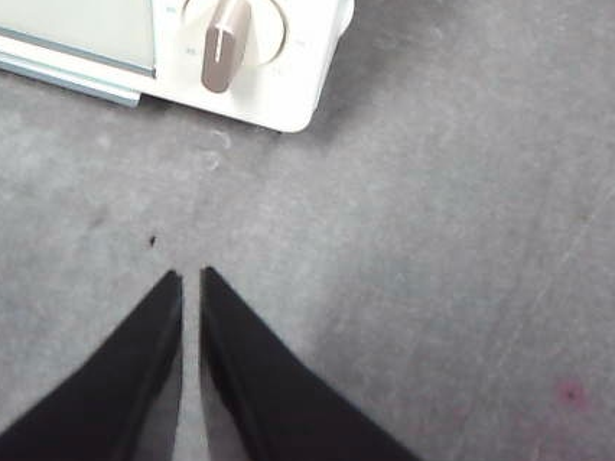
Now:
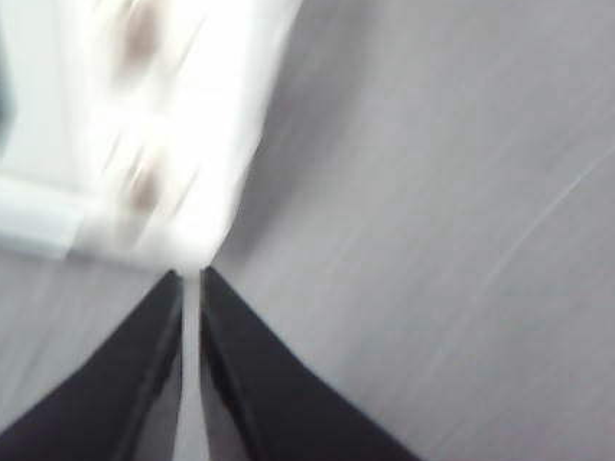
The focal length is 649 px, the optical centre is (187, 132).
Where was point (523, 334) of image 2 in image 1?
out of view
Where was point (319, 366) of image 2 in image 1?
[422, 257]
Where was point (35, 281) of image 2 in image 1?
[96, 140]
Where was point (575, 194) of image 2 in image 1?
out of view
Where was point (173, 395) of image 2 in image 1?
on the gripper
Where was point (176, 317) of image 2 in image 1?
on the gripper
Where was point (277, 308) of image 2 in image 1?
[374, 189]
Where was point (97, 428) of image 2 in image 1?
on the gripper
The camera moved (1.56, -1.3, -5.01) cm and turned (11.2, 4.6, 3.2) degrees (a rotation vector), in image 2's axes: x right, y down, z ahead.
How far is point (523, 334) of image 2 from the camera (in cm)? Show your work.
In image 1: out of view, so can't triangulate
Depth ≈ 31.3 cm
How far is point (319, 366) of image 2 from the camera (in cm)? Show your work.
In image 1: (422, 257)
Lens distortion: small
With the camera's turn undone = (422, 257) rotated by (-11.2, -4.6, -3.2) degrees = (386, 378)
Disparity in x = 386 - 319 = 67 px
Pixels from centre = 386 - 187 = 199 px
Depth = (focal length · move right - pixels from centre · move ahead) / disparity = (649 · 1.56 - 199 · (-5.01)) / 67 = (1012.44 - (-996.99)) / 67 = 2009.43 / 67 = 30.0 cm
